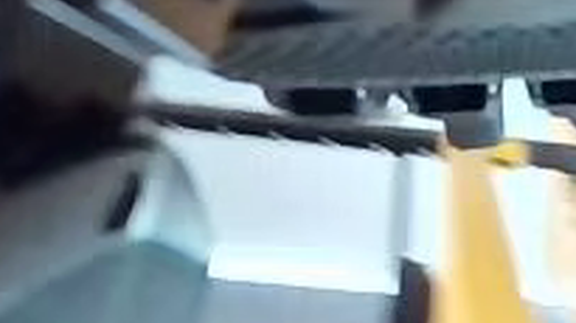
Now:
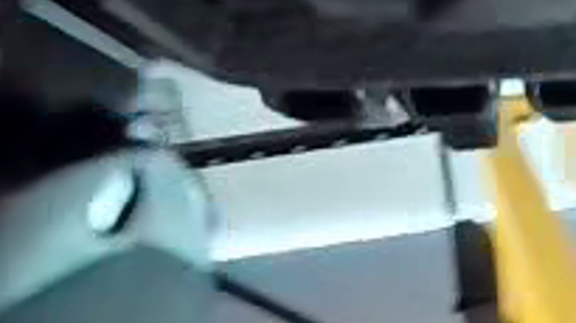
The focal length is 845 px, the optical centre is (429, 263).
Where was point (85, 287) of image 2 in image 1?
on the gripper
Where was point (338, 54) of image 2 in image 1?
on the gripper
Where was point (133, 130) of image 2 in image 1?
on the gripper
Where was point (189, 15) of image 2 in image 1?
on the gripper
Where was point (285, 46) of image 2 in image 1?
on the gripper
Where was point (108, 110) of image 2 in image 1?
on the gripper
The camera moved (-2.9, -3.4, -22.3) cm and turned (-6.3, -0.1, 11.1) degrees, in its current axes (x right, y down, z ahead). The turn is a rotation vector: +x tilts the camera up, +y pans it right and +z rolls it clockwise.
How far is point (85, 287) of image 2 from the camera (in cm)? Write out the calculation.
Match in image 1: it moves with the camera, so can't triangulate
Depth by eye ≈ 6.3 cm
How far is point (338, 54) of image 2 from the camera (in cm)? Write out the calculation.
Match in image 1: it moves with the camera, so can't triangulate
Depth by eye ≈ 6.9 cm
